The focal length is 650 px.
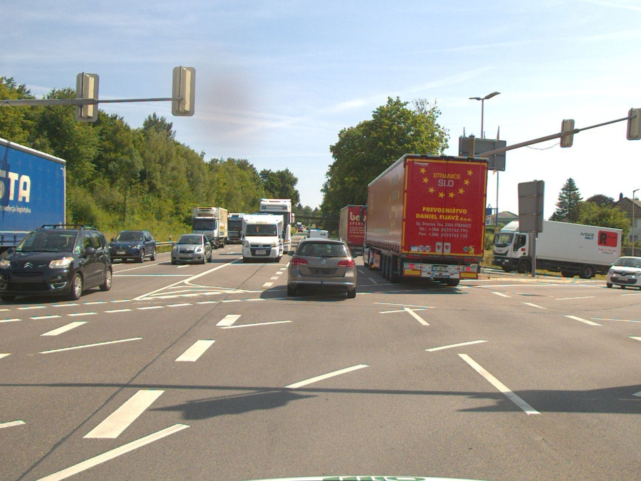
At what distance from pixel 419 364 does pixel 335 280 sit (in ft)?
24.4

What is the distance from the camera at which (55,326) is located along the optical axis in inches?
430

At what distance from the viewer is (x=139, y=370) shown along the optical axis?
722 cm

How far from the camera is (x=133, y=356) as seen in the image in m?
7.98

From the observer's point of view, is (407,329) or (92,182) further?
(92,182)

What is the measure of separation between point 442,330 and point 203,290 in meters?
8.40

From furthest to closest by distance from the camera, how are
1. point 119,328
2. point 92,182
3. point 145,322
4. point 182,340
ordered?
1. point 92,182
2. point 145,322
3. point 119,328
4. point 182,340

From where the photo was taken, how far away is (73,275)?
15235 mm

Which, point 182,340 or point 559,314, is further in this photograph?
point 559,314

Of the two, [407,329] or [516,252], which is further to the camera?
[516,252]

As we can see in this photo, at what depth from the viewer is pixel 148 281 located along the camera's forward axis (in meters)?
21.1

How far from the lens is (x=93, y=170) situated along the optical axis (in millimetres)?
68647

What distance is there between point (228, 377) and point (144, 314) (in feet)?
18.7

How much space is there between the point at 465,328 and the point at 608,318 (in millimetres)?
4492

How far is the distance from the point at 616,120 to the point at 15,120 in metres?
57.6

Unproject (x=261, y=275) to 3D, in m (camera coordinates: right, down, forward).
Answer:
(-2.16, 1.21, 23.90)

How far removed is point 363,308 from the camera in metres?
14.0

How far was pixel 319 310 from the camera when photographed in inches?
522

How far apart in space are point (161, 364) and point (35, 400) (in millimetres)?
1781

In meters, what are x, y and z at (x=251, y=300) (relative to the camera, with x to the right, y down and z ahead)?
(-1.58, 1.32, 14.92)

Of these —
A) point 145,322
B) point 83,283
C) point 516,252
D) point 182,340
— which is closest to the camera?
point 182,340

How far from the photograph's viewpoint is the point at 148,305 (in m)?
13.8

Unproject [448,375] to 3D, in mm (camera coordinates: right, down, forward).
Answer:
(1450, 1453, 7285)
